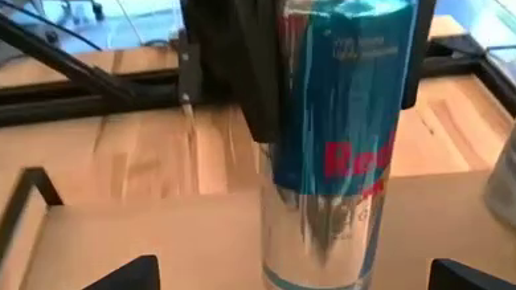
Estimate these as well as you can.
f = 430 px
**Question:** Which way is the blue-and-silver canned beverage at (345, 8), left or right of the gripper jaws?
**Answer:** right

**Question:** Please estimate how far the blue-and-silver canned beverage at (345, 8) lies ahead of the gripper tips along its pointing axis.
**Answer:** 41 mm

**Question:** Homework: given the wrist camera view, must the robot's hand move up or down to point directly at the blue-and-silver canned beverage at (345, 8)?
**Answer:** up

